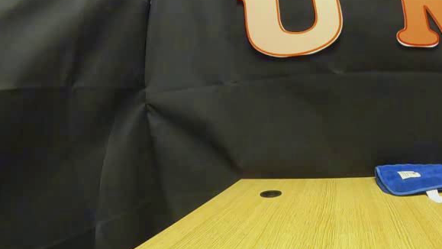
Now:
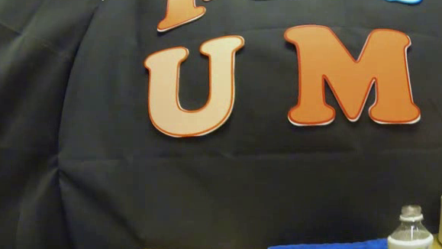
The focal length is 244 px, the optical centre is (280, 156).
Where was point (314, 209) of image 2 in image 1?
[423, 130]
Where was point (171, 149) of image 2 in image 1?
[275, 70]
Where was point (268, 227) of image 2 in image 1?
[374, 145]
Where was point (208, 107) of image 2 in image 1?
[315, 28]
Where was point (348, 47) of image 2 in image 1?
out of view
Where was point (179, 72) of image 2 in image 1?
[278, 0]
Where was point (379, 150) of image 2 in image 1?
out of view
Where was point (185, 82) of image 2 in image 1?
[285, 9]
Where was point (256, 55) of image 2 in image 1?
out of view
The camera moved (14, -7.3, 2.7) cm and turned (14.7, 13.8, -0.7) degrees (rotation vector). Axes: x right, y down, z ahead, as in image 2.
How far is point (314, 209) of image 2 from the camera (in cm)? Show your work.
In image 1: (423, 130)
Lens distortion: too large to triangulate
Depth ~ 60.4 cm
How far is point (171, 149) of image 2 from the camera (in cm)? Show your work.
In image 1: (275, 70)
Lens distortion: too large to triangulate
Depth ~ 60.6 cm
